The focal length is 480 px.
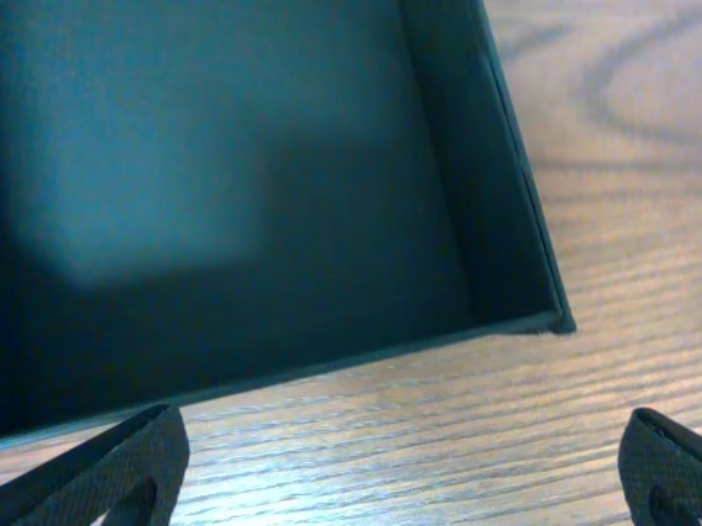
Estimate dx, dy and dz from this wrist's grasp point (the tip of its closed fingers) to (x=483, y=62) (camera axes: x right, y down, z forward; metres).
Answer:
(0.029, -0.092, 0.040)

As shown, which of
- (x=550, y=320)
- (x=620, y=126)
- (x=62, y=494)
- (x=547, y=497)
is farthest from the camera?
(x=620, y=126)

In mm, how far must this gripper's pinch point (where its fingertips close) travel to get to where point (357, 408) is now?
103

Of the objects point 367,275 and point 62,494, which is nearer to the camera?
point 62,494

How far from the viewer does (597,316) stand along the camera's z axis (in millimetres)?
202

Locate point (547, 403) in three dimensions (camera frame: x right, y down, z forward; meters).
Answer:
(0.085, 0.061, 0.196)

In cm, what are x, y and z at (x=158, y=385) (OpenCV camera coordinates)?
(-7.5, 4.8, 19.5)

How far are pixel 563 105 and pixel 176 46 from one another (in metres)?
0.180

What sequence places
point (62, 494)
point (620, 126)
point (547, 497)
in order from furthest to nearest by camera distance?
point (620, 126) > point (547, 497) > point (62, 494)

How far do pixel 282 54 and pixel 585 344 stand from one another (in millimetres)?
188

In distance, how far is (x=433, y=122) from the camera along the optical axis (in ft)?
0.667

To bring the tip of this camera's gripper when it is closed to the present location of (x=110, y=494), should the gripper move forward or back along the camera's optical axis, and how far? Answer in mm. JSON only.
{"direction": "back", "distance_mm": 18}

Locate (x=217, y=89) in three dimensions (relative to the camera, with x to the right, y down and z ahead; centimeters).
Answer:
(-5.8, -7.6, 21.5)

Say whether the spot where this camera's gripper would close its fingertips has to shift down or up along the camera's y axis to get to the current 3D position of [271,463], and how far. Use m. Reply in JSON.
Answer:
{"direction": "down", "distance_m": 0.045}

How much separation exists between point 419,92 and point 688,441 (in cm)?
18.2

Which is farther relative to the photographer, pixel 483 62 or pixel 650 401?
pixel 650 401

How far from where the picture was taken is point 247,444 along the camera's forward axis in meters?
0.192

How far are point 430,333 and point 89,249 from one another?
0.471ft

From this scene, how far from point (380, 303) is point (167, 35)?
0.497 ft

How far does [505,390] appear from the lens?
0.644 feet

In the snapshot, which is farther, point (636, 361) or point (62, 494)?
point (636, 361)

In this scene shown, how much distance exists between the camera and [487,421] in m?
0.194

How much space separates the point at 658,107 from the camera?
218 mm

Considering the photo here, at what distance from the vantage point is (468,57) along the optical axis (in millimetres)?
145

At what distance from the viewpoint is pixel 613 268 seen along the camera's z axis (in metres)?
0.205

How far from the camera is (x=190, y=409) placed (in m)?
0.193

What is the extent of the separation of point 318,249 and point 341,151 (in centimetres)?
4.5
